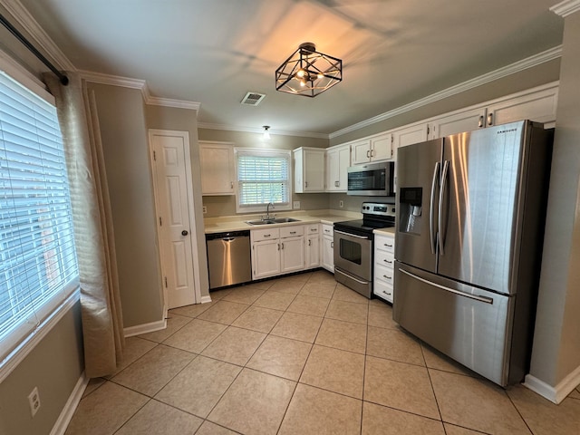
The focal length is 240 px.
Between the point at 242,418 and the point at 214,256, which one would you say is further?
the point at 214,256

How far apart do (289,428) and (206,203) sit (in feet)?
9.82

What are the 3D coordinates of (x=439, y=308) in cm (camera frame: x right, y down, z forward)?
(120, 73, 192)

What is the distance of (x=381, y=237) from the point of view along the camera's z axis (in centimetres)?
277

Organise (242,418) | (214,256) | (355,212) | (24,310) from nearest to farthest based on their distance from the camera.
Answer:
(24,310)
(242,418)
(214,256)
(355,212)

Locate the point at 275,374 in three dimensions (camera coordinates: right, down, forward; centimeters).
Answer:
(-11, 120, 182)

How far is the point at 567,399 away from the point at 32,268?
3372mm

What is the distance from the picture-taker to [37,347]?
50.6 inches

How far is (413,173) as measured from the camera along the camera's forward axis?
2084 millimetres

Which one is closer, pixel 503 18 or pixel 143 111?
pixel 503 18

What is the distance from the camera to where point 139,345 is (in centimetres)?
221

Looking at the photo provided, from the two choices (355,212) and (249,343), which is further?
(355,212)

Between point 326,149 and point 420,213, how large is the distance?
2.48 m

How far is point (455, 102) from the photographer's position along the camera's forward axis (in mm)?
2568

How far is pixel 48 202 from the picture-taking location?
1497 mm

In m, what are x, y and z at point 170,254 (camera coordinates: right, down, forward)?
(-1.41, 0.43, 2.82)

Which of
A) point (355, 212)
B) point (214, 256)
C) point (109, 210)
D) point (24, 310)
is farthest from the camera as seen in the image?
point (355, 212)

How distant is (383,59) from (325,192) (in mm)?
2631

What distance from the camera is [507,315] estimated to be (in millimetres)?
1542

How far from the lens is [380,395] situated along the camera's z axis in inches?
63.7

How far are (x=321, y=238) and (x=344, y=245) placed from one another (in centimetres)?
66

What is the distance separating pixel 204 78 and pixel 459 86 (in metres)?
2.56

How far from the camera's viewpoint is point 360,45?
5.80 ft
